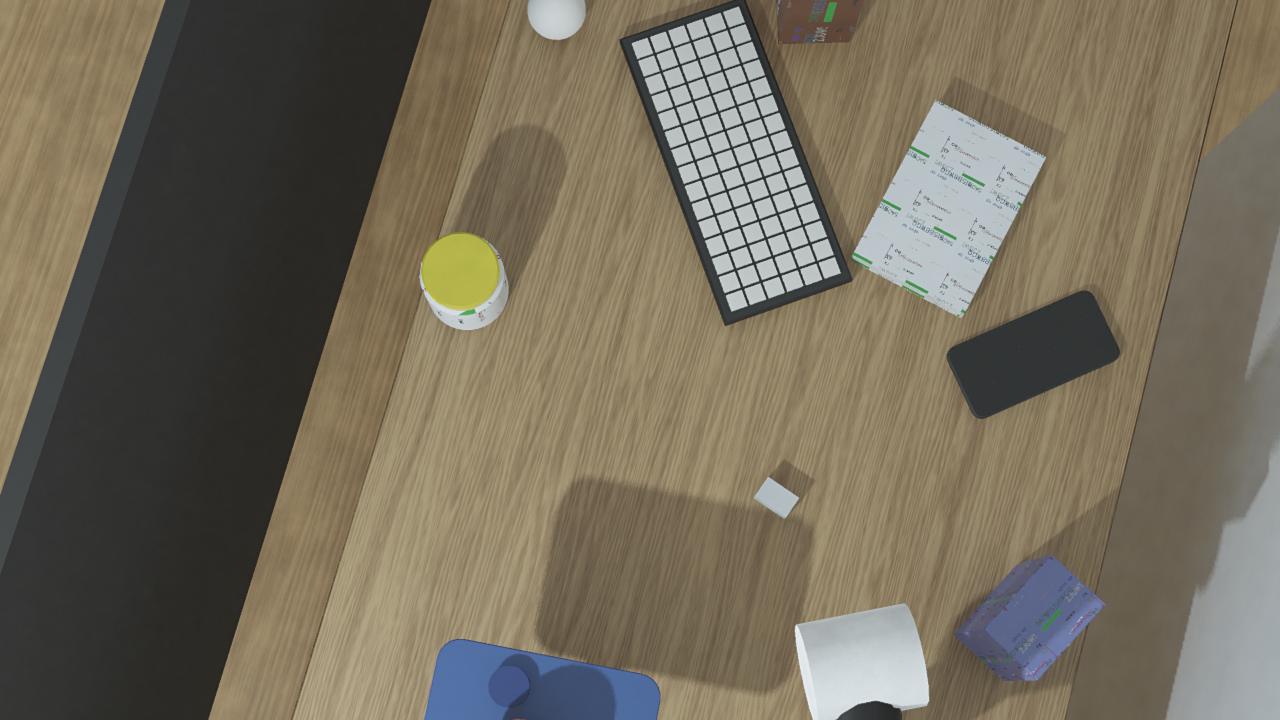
open gripper how much for the book at pixel 948,209? Report lengths in m.
Answer:
Looks like 0.12 m.
I'm about to grab the jar at pixel 464,280. How wide is it? Report lengths in m.
Answer:
0.08 m
I'm curious how long the book at pixel 948,209 is. Report lengths in m.
Answer:
Looks like 0.18 m.
